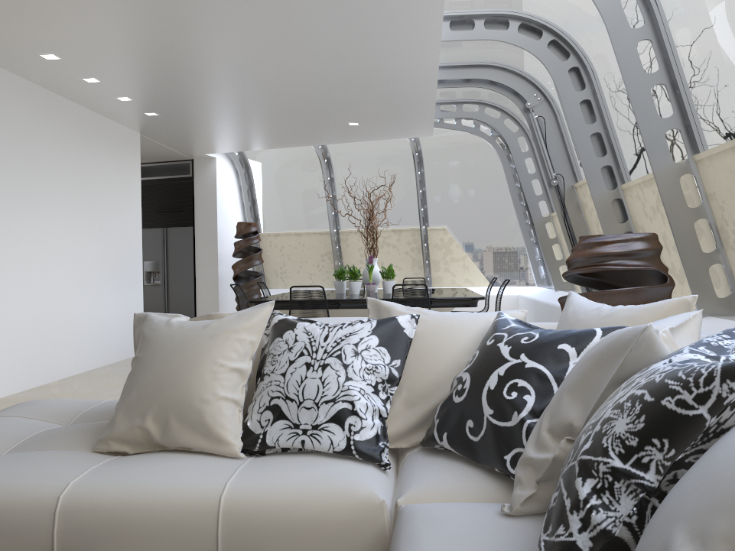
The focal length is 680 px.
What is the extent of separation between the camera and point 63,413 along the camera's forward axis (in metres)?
2.91

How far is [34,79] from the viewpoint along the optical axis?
639cm

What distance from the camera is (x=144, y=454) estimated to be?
224cm

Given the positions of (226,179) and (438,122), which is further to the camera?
(226,179)

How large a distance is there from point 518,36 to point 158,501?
5111 mm

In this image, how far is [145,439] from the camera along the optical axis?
2.27m

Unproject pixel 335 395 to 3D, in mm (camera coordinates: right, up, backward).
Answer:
(-101, -378, -2141)

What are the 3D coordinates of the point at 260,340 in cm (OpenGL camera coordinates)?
(-37, -23, -237)

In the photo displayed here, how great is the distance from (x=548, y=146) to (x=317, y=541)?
20.2 feet

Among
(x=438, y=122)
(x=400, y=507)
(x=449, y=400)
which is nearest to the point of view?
(x=400, y=507)

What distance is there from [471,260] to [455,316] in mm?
8689

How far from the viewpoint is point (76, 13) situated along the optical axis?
4770 mm

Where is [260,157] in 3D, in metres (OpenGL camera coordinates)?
(-1.82, 2.01, -11.56)

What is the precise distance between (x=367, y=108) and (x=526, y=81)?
1.78 m

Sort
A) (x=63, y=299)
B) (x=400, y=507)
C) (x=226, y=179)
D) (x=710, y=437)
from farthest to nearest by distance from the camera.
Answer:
(x=226, y=179), (x=63, y=299), (x=400, y=507), (x=710, y=437)

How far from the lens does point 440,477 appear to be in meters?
1.90

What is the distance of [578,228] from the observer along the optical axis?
721cm

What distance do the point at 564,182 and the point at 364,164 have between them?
14.9ft

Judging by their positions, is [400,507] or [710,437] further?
[400,507]

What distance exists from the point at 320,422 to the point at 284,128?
7096mm

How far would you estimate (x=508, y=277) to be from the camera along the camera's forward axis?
11.0 meters

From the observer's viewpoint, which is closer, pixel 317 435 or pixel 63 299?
pixel 317 435

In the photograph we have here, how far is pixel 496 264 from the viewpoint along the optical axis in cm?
1097
